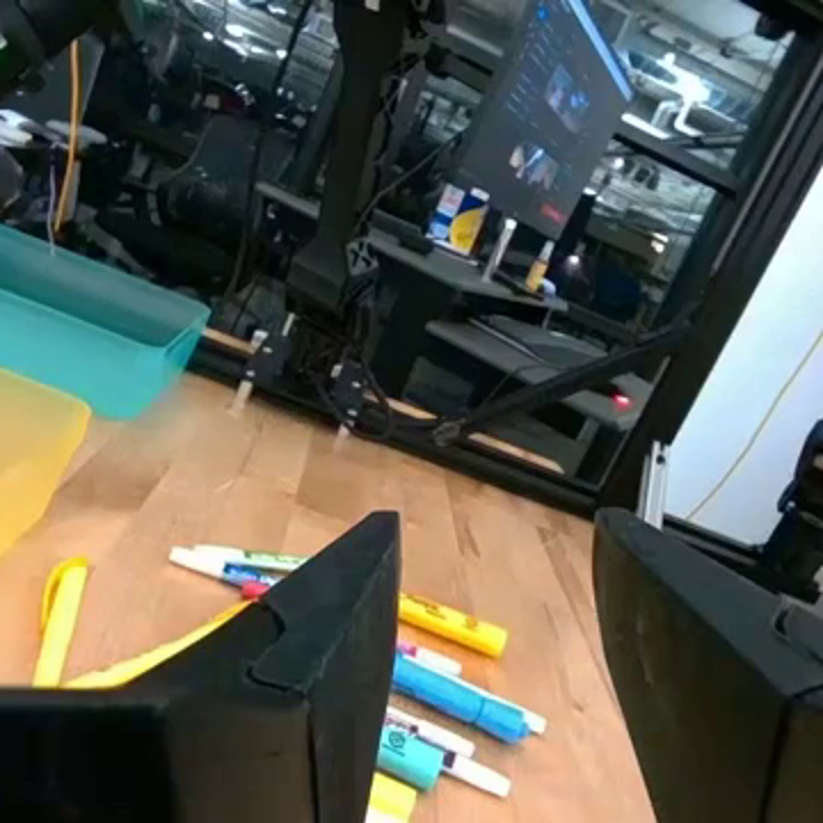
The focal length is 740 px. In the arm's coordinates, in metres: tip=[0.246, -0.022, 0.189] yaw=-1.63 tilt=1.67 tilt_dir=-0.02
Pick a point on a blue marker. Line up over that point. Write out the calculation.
Blue marker: pixel (421, 684)
Spot straight below the gripper: below the picture
Gap right in the picture ~ 0.063 m
Gap up in the picture ~ 0.253 m
Picture right, in the arm's axes = (cos(yaw), sin(yaw)) = (cos(-1.63), sin(-1.63)) = (-0.059, -0.998)
Picture up, in the arm's axes = (-sin(yaw), cos(yaw)) = (0.998, -0.059)
Move = gap right * picture right + gap up * picture up = 0.063 * (-0.059, -0.998) + 0.253 * (0.998, -0.059) = (0.249, -0.078) m
Target = tip + move = (0.246, -0.022) + (0.249, -0.078) = (0.495, -0.100) m
Distance to move = sqrt(0.249**2 + (-0.078)**2) = 0.261 m
Already lined up (within 0.02 m)? 0.261 >= 0.02, so no
